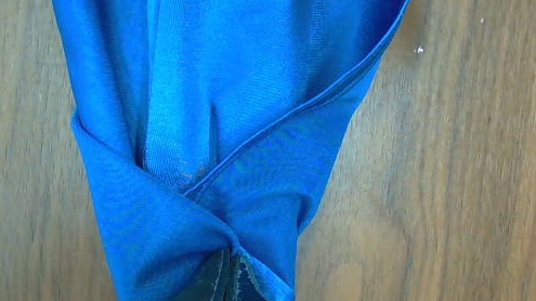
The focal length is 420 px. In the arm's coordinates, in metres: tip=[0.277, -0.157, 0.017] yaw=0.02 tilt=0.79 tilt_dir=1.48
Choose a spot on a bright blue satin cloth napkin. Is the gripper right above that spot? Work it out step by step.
Bright blue satin cloth napkin: at (223, 51)
Where the gripper would land: (228, 258)
Gap right in the picture ≈ -0.003 m
Gap up in the picture ≈ 0.074 m
Picture right, in the arm's axes = (cos(yaw), sin(yaw)) = (cos(0.02), sin(0.02)) = (1.000, 0.020)
Picture up, in the arm's axes = (-sin(yaw), cos(yaw)) = (-0.020, 1.000)
Move = gap right · picture right + gap up · picture up = -0.003 · (1.000, 0.020) + 0.074 · (-0.020, 1.000) = (-0.004, 0.074) m
New position = tip + move = (0.277, -0.157) + (-0.004, 0.074) = (0.273, -0.083) m
Length of the move = √((-0.004)² + 0.074²) = 0.074 m
Lined up (within 0.02 m)? 0.074 ≥ 0.02, so no
